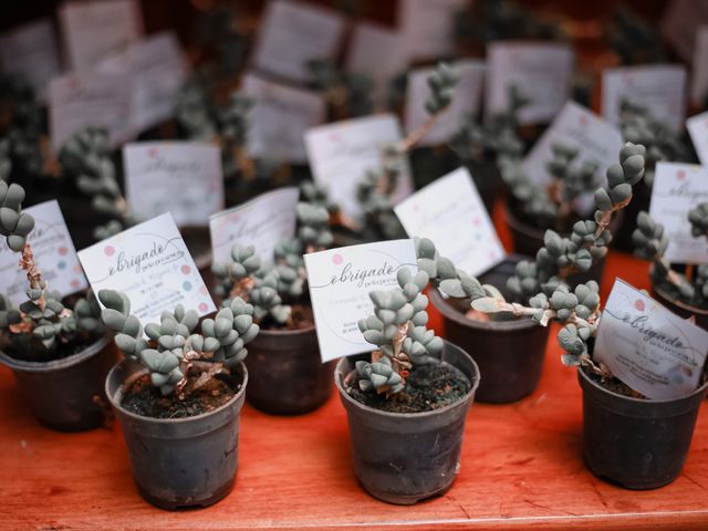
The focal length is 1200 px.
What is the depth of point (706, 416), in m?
0.558
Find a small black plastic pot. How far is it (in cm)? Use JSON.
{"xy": [408, 440], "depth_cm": 49.7}
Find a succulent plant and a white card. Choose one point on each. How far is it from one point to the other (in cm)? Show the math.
Succulent plant: pixel (551, 271), depth ≈ 55.6 cm
White card: pixel (148, 270), depth ≈ 52.8 cm
Offset across the image ≈ 18.2 cm
Depth offset = 55.6 - 52.8 = 2.8 cm
Distance = √(offset across the image² + depth offset²) = √(18.2² + 2.8²) = 18.4 cm
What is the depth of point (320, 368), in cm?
56.3
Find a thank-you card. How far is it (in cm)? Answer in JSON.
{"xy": [352, 290], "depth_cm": 52.3}
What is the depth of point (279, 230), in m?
0.593
